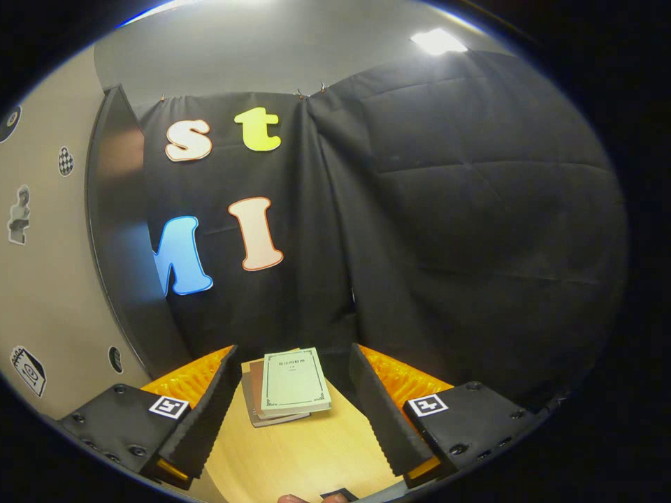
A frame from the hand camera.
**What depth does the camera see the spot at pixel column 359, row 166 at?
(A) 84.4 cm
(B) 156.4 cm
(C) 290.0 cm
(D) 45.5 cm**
A

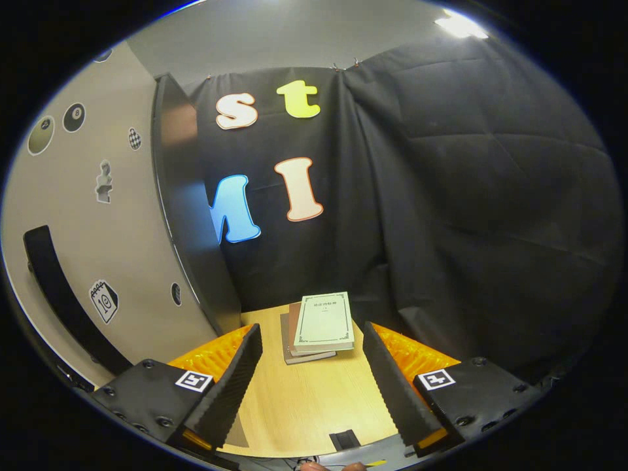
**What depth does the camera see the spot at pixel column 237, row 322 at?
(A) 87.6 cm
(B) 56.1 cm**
B

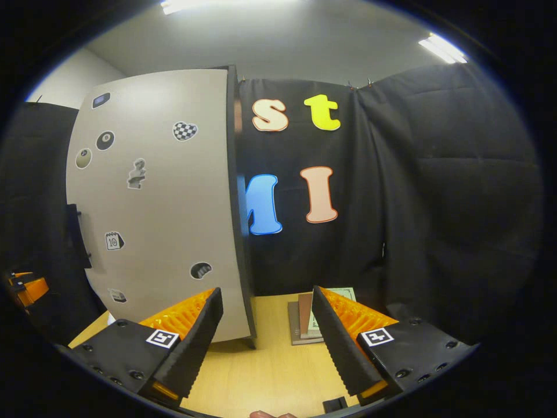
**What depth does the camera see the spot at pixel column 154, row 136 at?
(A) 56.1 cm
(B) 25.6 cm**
B

